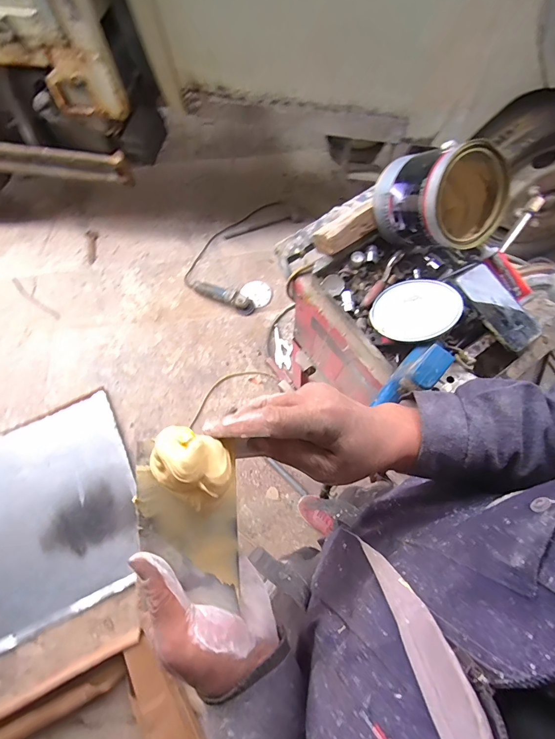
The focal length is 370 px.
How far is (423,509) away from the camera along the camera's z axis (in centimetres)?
37.7

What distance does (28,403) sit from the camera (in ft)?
5.178

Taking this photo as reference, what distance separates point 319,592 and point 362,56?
148.9cm

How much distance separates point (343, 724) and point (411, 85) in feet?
4.915

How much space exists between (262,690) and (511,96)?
5.000ft

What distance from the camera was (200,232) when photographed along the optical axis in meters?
1.894

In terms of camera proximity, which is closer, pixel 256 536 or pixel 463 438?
pixel 463 438

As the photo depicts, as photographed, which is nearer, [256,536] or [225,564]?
[225,564]

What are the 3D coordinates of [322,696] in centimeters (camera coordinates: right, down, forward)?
(3.0, 22.2, 25.0)

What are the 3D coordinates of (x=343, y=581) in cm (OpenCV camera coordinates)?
(5.9, 19.1, 33.1)

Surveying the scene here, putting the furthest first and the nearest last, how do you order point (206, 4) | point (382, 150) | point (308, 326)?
1. point (382, 150)
2. point (206, 4)
3. point (308, 326)

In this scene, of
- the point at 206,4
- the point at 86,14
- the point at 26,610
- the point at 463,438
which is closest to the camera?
the point at 463,438

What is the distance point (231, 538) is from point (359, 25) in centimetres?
147.0

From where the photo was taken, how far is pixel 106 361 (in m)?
1.627

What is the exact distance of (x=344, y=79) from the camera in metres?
1.264

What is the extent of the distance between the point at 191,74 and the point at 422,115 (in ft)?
2.572

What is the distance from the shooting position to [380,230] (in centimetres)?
72.1

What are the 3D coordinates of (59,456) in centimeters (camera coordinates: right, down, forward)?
(-87.8, 35.1, 149.2)

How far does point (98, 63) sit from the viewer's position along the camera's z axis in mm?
1184

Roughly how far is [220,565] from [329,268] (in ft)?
1.894

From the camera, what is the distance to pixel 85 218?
206.1 cm

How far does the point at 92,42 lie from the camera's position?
3.704 feet

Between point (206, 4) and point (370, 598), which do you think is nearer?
point (370, 598)
